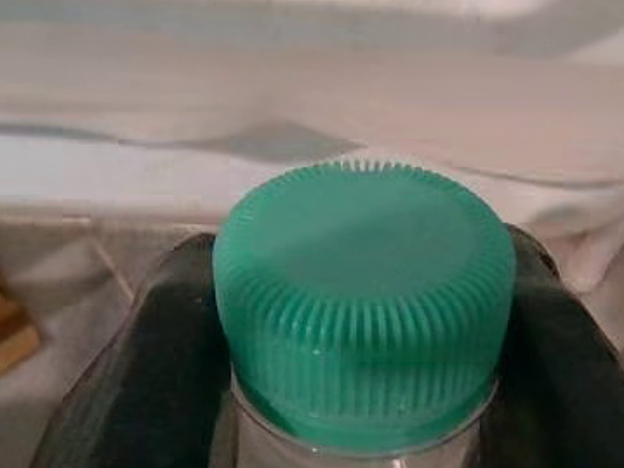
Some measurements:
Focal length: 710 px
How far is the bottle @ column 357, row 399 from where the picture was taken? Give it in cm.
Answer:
About 6.4 cm
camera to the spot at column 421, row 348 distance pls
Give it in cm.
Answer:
About 6.3 cm
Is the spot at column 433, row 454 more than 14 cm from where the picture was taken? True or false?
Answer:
False
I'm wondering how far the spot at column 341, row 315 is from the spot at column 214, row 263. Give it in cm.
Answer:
About 1.6 cm
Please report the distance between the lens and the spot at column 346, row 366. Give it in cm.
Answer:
About 6.3 cm
